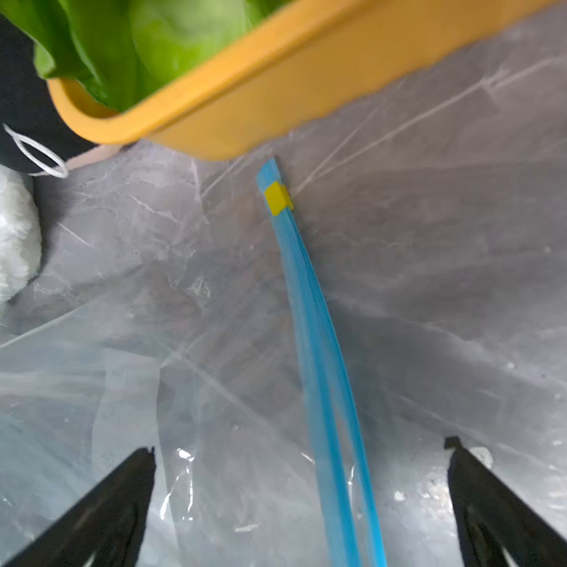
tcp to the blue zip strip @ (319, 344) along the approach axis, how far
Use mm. approximately 61mm
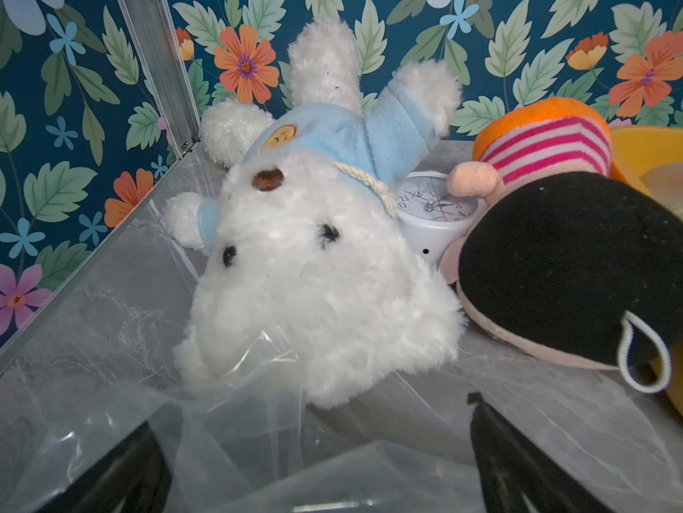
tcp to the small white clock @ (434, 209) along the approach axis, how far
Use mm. approximately 155mm
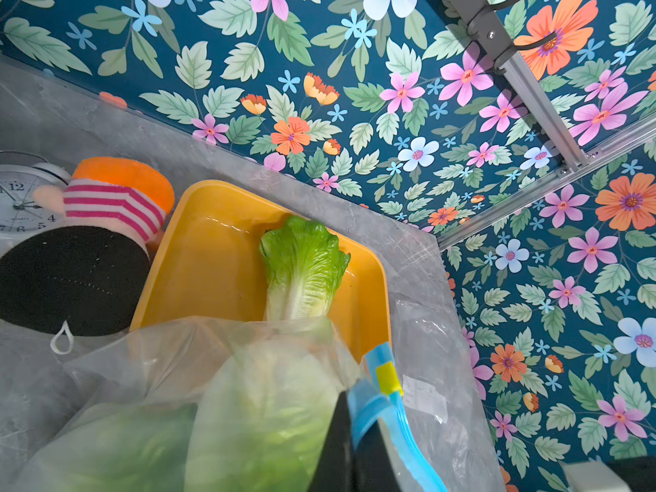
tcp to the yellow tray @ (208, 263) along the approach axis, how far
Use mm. approximately 279mm
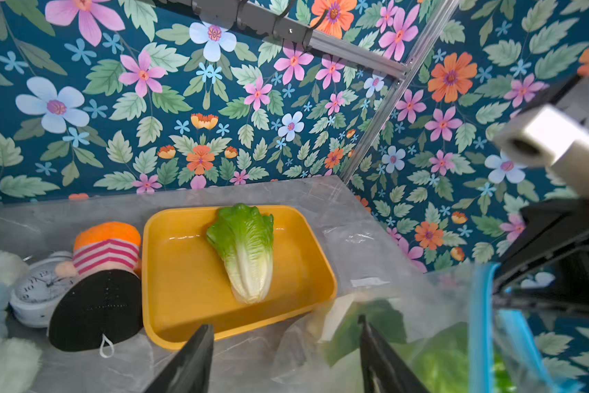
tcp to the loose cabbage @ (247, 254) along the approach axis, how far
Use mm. approximately 290mm
